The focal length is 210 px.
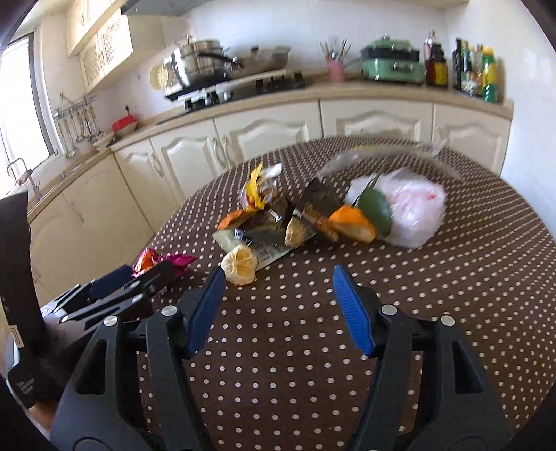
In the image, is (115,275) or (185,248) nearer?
(115,275)

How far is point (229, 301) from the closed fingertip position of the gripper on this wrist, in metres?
0.063

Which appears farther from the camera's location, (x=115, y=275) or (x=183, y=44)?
(x=183, y=44)

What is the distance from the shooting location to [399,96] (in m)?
0.541

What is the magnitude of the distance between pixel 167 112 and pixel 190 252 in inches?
63.17

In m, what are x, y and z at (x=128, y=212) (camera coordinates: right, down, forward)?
(-0.999, -0.008, 1.158)

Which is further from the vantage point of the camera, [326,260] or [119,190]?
[119,190]

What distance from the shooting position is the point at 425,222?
0.146m

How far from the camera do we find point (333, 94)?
23.61 inches

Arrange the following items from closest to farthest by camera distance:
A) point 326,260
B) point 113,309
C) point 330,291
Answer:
point 113,309 → point 330,291 → point 326,260

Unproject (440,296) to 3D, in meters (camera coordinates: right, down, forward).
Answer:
(0.126, 0.065, 0.123)

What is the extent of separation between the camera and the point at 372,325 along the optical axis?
66 millimetres

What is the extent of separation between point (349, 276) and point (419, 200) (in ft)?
0.342

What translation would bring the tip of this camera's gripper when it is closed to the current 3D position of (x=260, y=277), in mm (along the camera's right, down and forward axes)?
(-18, 18, 50)

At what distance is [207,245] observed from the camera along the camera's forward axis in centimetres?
22.5

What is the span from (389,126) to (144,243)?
1576 millimetres

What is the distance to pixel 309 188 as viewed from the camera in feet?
0.762

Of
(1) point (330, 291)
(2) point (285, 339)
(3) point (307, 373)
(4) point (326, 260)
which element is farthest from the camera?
(4) point (326, 260)

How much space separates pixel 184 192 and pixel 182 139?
310 mm

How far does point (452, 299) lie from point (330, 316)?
10.2 cm

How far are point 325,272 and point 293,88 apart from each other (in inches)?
27.79

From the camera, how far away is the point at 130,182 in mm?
1127

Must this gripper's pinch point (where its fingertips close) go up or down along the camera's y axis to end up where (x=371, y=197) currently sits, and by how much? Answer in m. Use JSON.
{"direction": "up", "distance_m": 0.051}

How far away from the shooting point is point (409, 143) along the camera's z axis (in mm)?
353

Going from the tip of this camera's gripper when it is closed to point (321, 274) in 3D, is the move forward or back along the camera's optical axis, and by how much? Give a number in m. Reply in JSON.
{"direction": "forward", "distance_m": 0.040}

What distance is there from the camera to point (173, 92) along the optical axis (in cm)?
87.3

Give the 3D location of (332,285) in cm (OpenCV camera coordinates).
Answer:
(4.2, 5.7, 15.9)
